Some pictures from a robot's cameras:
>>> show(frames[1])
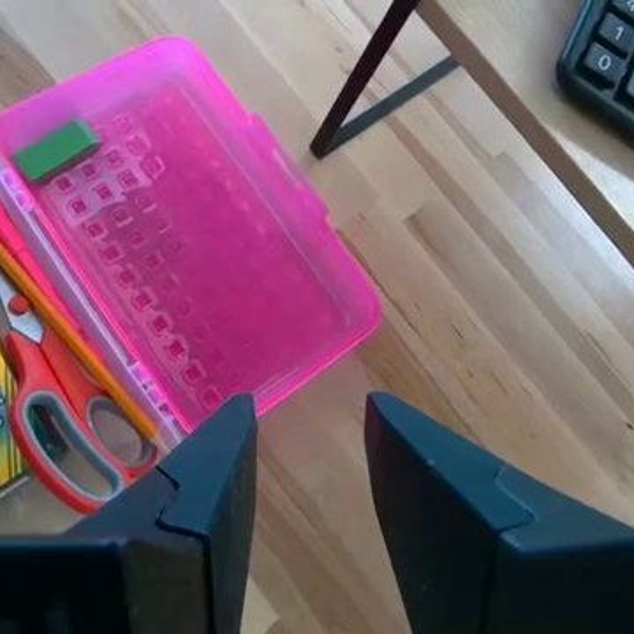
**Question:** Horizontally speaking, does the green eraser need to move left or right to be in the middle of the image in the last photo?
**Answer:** Right

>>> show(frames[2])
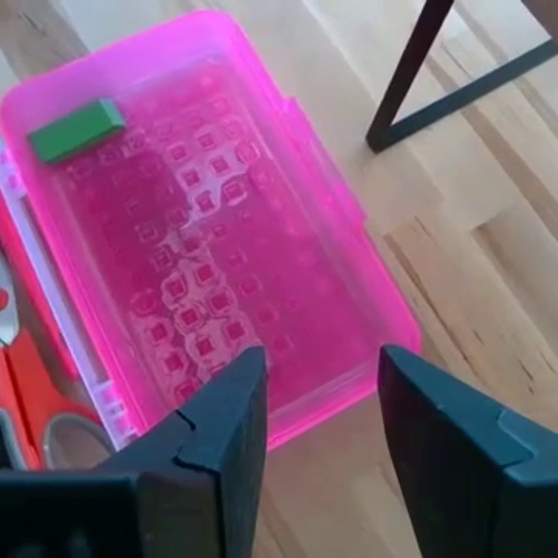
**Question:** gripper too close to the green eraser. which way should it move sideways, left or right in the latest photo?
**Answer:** Right

